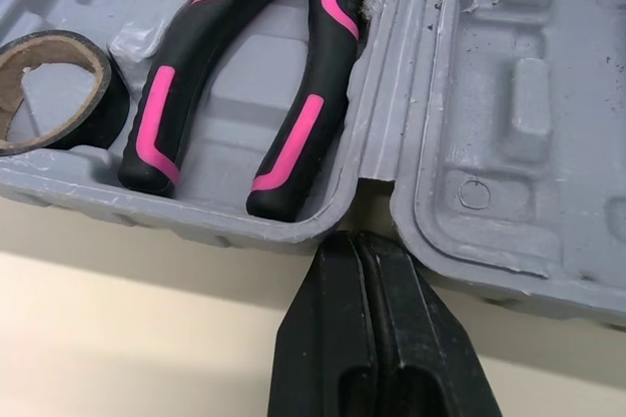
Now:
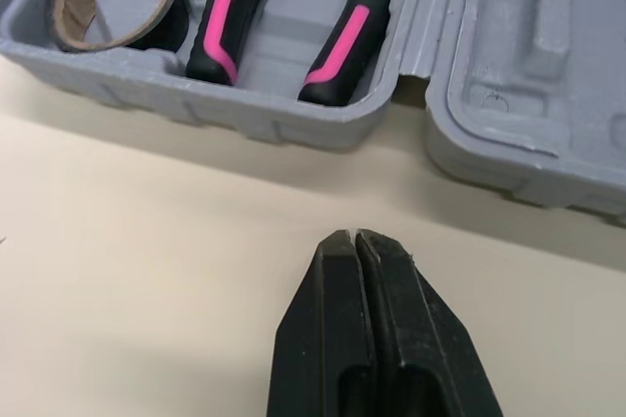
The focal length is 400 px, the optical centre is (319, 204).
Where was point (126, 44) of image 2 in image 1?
[51, 143]
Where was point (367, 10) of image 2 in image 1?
[321, 100]
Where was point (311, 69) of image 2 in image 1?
[259, 173]
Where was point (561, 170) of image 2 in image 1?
[554, 298]
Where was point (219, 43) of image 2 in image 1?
[155, 144]
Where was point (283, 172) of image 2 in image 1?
[237, 281]
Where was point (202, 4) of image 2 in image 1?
[141, 88]
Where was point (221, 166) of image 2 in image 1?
[166, 275]
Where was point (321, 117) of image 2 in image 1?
[268, 237]
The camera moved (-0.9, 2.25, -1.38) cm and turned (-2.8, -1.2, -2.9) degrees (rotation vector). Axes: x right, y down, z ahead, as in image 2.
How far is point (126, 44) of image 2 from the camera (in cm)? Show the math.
In image 1: (51, 143)
Lens distortion: small
Without the rotation = (51, 143) rotated by (2.8, 1.2, 2.9) degrees = (64, 111)
Shift in y = 111 - 44 = 67 px
Pixels from centre = 111 - 204 = -93 px
Depth = (focal length × move down - pixels from centre × move ahead) / shift = (400 × 2.25 - (-93) × (-1.38)) / 67 = (900 - 128.34) / 67 = 771.66 / 67 = 11.5 cm
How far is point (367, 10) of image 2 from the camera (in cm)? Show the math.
In image 1: (321, 100)
Lens distortion: small
Without the rotation = (321, 100) rotated by (2.8, 1.2, 2.9) degrees = (335, 79)
Shift in y = 79 - 10 = 69 px
Pixels from centre = 79 - 204 = -125 px
Depth = (focal length × move down - pixels from centre × move ahead) / shift = (400 × 2.25 - (-125) × (-1.38)) / 69 = (900 - 172.5) / 69 = 727.5 / 69 = 10.5 cm
